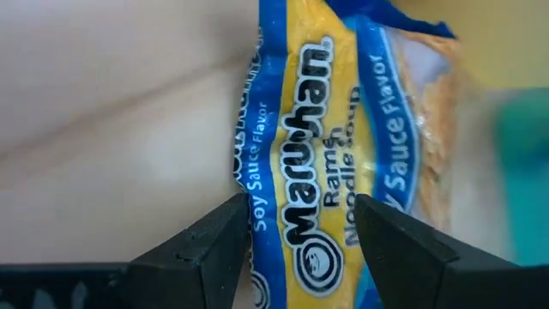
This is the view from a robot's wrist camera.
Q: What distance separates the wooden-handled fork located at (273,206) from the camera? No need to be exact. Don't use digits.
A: Wooden-handled fork not visible.
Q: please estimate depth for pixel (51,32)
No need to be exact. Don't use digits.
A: Eight centimetres.
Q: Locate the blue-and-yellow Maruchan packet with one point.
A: (317,147)
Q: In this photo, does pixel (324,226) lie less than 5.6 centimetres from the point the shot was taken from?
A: Nope.
